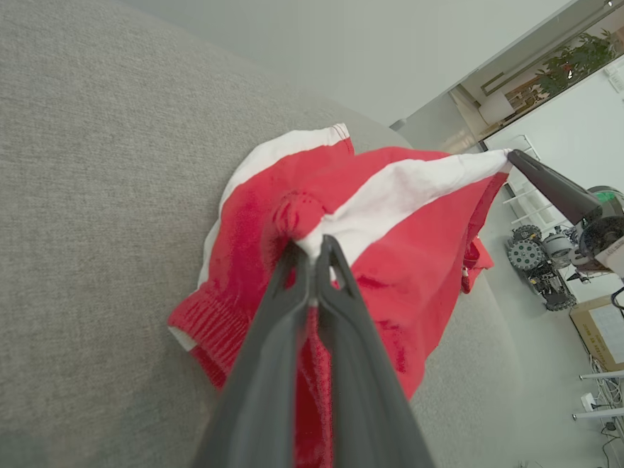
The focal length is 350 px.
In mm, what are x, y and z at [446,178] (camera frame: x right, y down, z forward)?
(92, -38, 237)

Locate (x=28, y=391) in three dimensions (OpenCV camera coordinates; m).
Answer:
(-0.096, 0.054, 0.112)

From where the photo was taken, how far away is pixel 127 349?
0.459 ft

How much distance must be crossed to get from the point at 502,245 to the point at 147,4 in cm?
273.1

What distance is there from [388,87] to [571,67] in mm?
4088

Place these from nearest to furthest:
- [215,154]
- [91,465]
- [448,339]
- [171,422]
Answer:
[91,465]
[171,422]
[215,154]
[448,339]

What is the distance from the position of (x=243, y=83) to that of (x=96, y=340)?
25.1 cm

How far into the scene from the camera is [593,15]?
11.717 feet

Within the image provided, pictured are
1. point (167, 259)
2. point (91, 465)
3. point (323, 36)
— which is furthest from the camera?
point (323, 36)

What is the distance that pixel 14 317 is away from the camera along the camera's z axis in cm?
11.7

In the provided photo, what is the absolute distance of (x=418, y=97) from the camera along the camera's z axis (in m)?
1.049

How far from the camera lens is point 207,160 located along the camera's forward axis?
21.9cm

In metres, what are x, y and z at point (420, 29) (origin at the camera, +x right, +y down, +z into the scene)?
(0.251, -0.473, 0.783)

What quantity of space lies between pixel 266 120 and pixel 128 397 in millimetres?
235

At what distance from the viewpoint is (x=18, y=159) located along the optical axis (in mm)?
139

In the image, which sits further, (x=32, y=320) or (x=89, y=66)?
(x=89, y=66)

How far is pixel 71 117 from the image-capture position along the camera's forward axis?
166 mm

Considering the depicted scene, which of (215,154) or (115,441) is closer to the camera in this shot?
(115,441)

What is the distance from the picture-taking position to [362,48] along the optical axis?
30.55 inches

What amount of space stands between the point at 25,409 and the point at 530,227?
10.497ft

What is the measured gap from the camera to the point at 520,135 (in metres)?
3.292

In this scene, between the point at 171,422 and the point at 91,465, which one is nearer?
the point at 91,465

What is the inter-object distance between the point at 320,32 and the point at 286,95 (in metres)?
0.430
